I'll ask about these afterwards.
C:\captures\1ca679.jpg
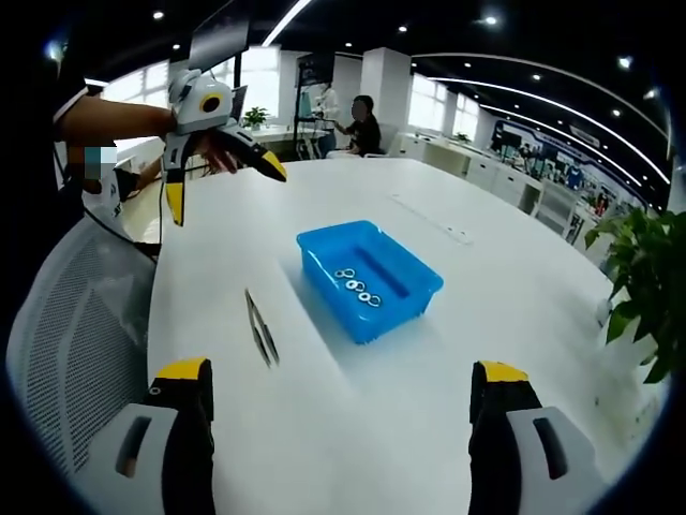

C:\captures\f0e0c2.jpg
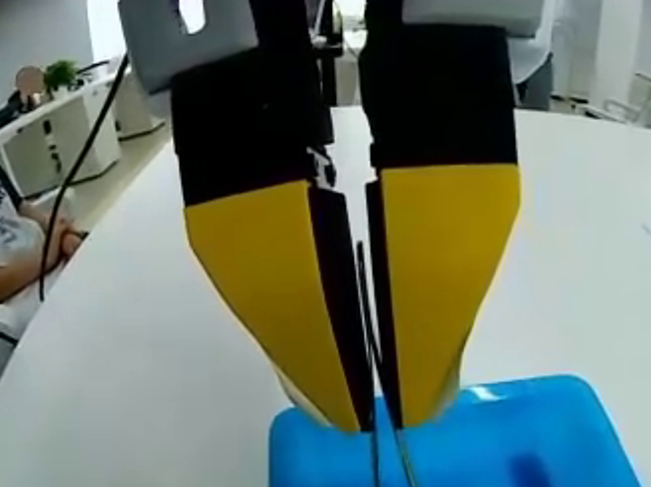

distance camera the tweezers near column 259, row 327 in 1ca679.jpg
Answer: Looks like 24.2 centimetres.
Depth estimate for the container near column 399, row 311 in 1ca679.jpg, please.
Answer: It's roughly 22.5 centimetres from the lens.
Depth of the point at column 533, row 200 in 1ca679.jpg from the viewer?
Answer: Depth: 175.6 centimetres.
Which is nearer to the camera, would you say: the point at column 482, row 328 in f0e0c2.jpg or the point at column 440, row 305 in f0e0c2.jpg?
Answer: the point at column 440, row 305 in f0e0c2.jpg
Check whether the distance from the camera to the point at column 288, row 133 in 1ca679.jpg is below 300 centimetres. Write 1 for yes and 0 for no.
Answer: 1
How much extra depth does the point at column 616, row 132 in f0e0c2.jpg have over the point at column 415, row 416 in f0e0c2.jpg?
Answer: 57.4 centimetres, approximately.
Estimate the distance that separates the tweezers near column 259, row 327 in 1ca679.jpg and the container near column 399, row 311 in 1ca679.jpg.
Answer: Around 15.7 centimetres, point to point.
